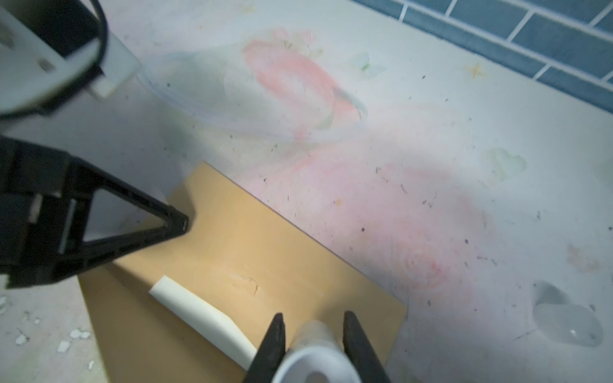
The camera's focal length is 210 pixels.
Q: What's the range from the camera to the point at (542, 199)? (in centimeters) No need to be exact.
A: Approximately 22 cm
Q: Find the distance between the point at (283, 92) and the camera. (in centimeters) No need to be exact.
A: Approximately 26 cm
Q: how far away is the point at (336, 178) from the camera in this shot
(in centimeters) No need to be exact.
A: Approximately 22 cm
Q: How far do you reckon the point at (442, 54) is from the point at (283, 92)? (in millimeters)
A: Approximately 232 mm
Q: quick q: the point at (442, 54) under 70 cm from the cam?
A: Yes
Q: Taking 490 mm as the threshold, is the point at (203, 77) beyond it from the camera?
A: No
